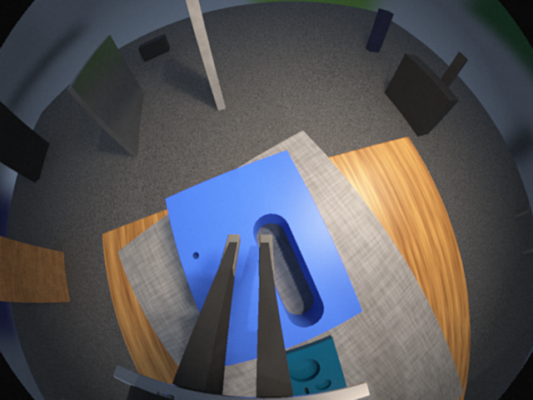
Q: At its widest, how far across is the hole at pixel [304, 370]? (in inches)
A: 1.4in
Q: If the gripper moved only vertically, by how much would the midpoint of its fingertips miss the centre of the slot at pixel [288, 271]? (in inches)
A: 1.6in
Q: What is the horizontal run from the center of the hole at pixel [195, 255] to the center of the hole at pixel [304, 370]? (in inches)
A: 6.8in
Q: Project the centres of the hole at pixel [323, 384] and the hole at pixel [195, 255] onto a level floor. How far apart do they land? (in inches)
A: 8.2in
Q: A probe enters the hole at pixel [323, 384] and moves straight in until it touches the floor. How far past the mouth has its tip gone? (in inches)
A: 0.2in
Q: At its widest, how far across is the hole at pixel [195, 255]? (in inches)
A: 0.3in
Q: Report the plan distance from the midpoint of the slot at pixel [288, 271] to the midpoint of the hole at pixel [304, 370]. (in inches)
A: 4.9in
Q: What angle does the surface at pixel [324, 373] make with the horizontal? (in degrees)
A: 1 deg
